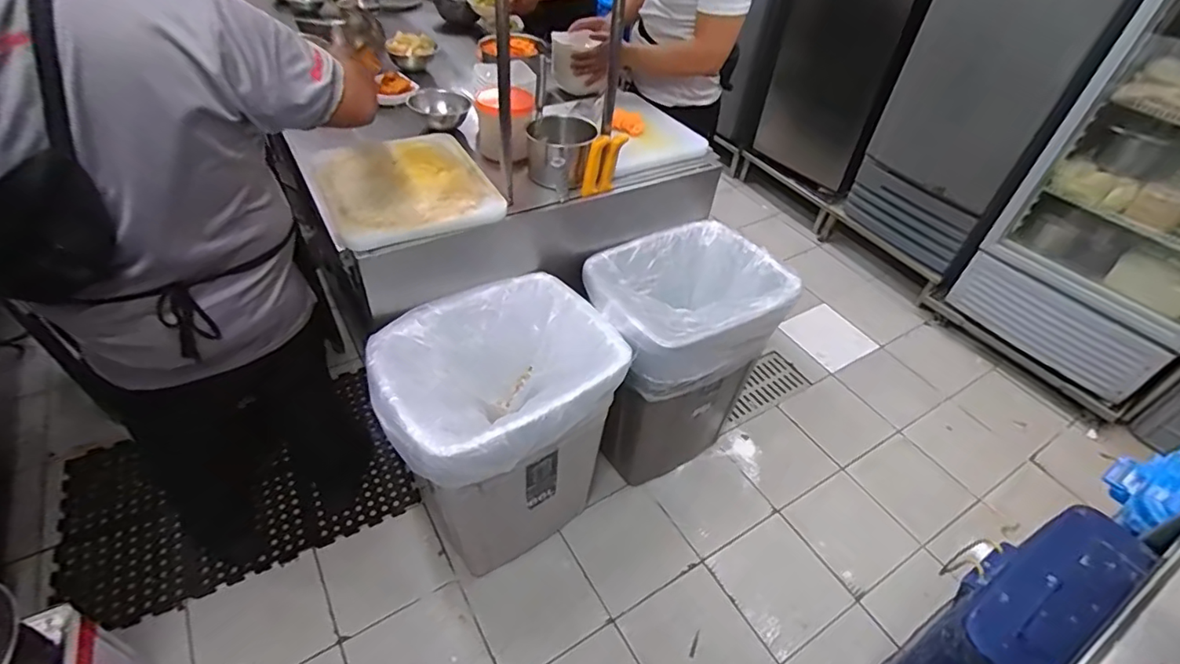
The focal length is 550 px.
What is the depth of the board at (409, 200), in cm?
122.7
